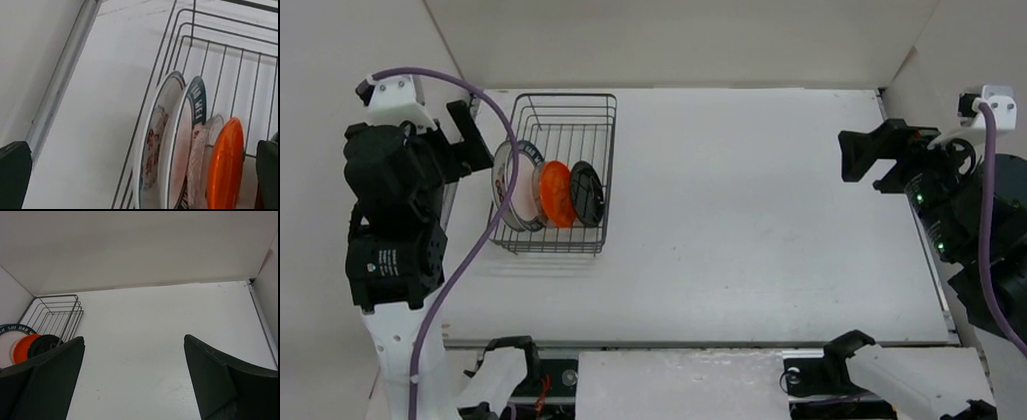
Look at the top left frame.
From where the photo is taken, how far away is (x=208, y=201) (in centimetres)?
43.6

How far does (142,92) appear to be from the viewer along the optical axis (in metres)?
0.63

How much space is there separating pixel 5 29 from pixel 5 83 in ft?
0.25

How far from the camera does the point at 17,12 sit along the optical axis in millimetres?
521

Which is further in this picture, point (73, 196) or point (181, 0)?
point (181, 0)

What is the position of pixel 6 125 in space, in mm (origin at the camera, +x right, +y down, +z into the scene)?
(-191, 30, 557)

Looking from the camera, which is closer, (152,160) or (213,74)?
(152,160)

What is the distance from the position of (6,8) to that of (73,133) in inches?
8.36

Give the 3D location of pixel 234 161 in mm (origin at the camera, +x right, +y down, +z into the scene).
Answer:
(129, 77, 507)

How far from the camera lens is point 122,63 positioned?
0.66 metres

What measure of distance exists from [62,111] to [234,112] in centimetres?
27.9

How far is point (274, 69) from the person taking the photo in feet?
2.15

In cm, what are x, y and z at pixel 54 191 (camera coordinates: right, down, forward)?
(-12.2, 12.6, 55.9)

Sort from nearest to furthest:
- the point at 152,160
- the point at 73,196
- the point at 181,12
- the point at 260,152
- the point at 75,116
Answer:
the point at 260,152 → the point at 152,160 → the point at 73,196 → the point at 75,116 → the point at 181,12

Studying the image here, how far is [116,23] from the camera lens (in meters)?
0.70

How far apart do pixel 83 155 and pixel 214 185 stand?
0.23m

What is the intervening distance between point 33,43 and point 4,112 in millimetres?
118

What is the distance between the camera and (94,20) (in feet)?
2.33

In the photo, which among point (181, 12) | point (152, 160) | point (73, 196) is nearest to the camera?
point (152, 160)

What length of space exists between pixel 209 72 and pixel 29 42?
0.30m

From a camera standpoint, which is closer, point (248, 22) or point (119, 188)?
point (119, 188)

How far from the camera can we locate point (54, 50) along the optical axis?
0.68m

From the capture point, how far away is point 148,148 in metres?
0.42
